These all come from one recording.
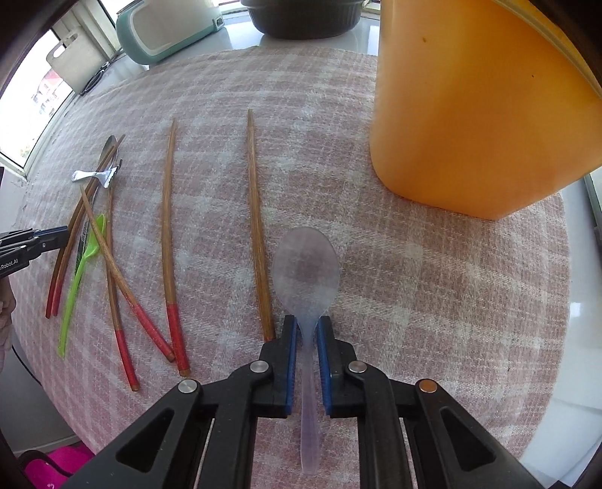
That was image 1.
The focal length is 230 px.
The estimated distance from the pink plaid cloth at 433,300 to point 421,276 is 1.7 cm.
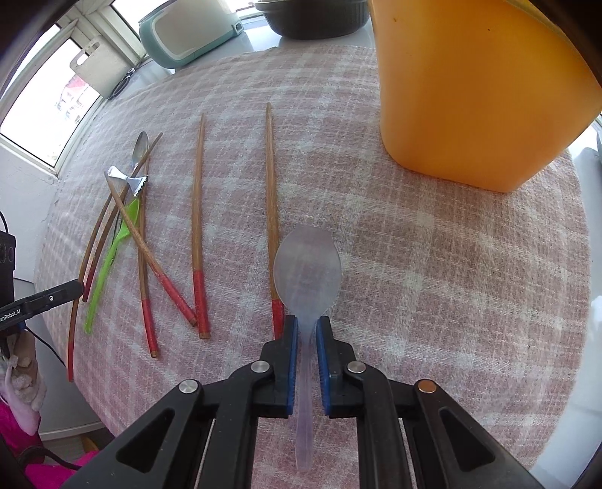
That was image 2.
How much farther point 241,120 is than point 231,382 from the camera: 11.2 cm.
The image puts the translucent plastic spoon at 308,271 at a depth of 13.8 cm.
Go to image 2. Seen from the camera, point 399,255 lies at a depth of 12.9 cm.
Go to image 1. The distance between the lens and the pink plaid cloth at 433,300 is 12.3 cm.
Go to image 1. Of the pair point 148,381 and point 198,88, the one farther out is point 198,88.
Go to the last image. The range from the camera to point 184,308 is 14.8 cm.
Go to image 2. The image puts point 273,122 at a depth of 17.2 cm.
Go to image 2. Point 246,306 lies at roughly 14.3 cm from the camera.
